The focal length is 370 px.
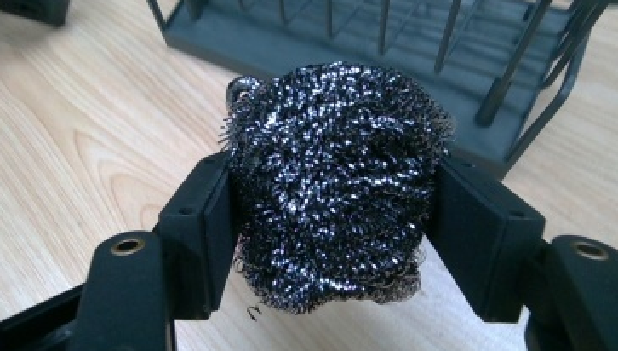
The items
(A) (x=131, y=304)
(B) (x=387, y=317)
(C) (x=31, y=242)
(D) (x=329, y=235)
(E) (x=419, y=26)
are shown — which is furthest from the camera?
(E) (x=419, y=26)

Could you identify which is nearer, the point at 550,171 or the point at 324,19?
the point at 550,171

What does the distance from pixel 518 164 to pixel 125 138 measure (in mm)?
216

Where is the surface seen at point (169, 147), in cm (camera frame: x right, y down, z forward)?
(-7.9, -1.6, 20.9)

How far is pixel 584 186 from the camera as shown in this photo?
180 mm

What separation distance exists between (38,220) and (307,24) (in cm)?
18.3

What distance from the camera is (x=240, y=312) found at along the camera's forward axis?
0.16 m

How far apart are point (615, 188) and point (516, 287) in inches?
6.00

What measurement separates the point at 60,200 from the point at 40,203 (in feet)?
0.04

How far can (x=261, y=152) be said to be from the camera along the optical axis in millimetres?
81

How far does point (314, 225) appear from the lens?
0.255 feet

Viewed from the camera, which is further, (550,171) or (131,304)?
(550,171)

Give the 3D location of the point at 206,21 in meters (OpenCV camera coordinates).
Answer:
(-0.067, -0.101, 0.237)

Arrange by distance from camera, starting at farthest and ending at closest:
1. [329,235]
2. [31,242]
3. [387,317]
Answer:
[31,242] → [387,317] → [329,235]

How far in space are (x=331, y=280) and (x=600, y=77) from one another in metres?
0.23

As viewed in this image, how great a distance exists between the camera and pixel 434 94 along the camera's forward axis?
191mm

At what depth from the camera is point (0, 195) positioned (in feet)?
0.66

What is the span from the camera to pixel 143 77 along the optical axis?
24.1 cm

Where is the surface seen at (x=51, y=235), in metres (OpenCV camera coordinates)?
(-0.130, 0.031, 0.185)

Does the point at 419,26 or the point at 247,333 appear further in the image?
the point at 419,26

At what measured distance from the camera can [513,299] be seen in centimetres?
7.3

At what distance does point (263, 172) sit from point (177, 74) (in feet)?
0.62

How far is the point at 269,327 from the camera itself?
0.513 ft
